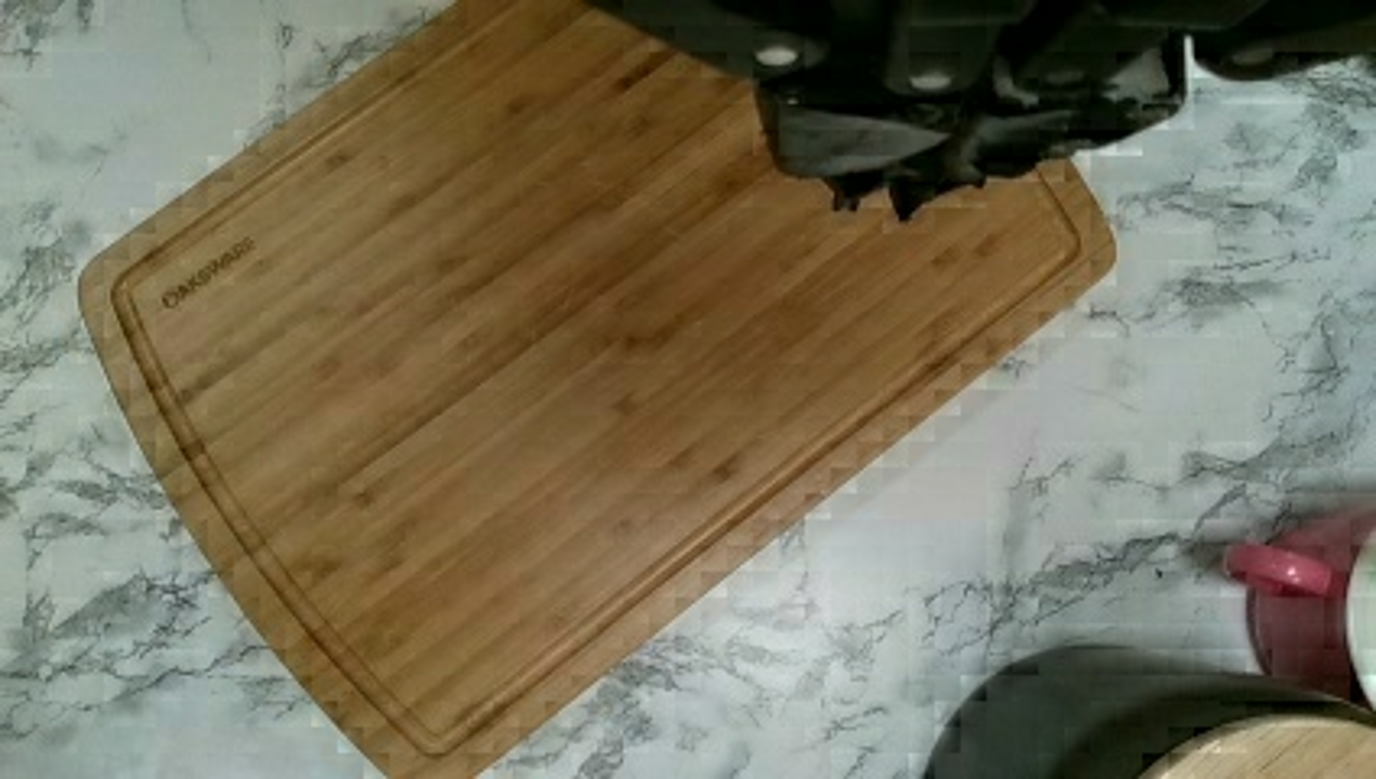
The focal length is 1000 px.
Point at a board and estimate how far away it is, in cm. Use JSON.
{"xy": [569, 404], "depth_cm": 45.0}
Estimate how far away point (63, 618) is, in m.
0.440
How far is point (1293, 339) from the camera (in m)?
0.471
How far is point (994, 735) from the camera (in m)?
0.403
